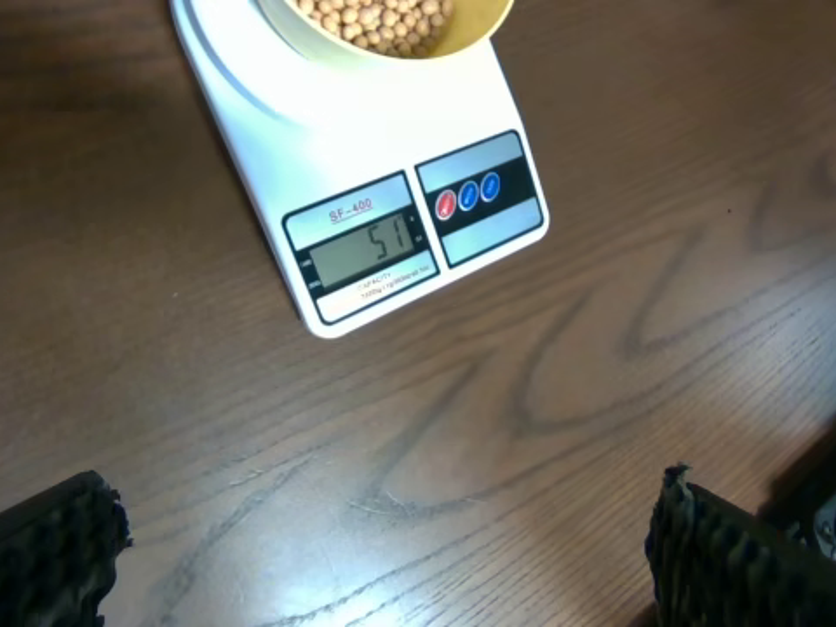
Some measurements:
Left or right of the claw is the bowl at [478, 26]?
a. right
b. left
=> a
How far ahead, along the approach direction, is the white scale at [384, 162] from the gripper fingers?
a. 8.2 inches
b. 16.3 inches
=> a
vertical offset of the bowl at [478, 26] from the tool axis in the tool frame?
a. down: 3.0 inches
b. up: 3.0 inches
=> b
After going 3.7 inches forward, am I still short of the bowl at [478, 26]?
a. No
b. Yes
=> b
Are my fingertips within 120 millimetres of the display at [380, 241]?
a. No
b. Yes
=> a
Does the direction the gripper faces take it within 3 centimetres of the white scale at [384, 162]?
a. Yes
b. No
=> a
